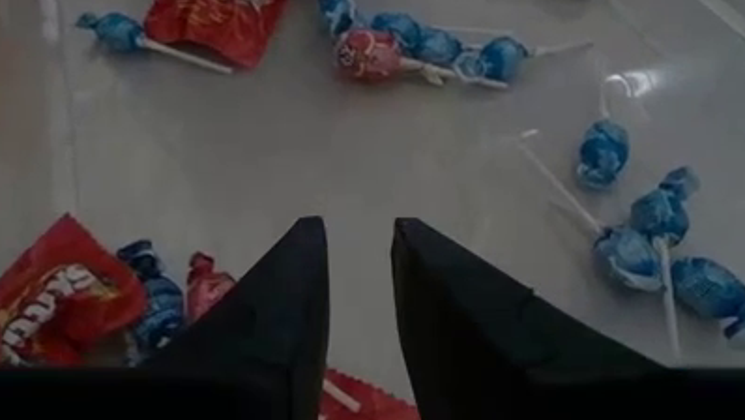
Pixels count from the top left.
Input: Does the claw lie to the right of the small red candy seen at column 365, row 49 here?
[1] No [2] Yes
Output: 1
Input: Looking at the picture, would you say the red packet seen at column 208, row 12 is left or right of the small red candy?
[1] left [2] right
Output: 1
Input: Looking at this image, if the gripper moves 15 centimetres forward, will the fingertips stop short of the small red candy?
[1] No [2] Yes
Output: 2
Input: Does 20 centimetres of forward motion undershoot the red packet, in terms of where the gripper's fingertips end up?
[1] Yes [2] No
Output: 1
